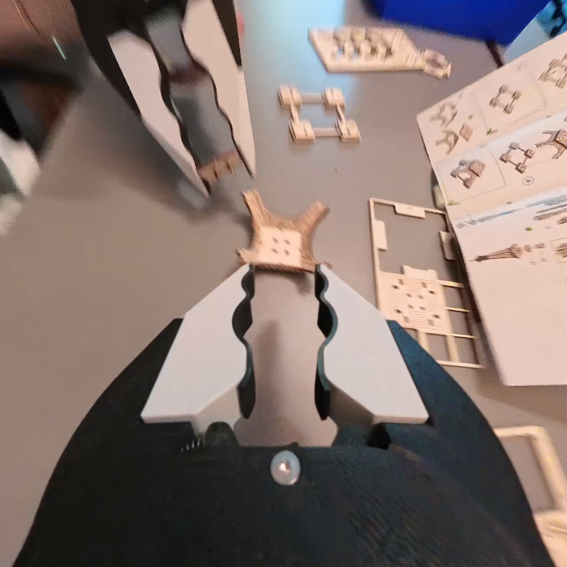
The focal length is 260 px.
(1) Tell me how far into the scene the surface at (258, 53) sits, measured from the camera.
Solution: The distance from the camera to the surface at (258, 53) is 35.0 cm.
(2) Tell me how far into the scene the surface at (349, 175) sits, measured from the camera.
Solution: The distance from the camera to the surface at (349, 175) is 28.6 cm.
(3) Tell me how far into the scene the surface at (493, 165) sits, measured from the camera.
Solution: The distance from the camera to the surface at (493, 165) is 26.7 cm.
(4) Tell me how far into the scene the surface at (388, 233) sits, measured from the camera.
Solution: The distance from the camera to the surface at (388, 233) is 26.2 cm.
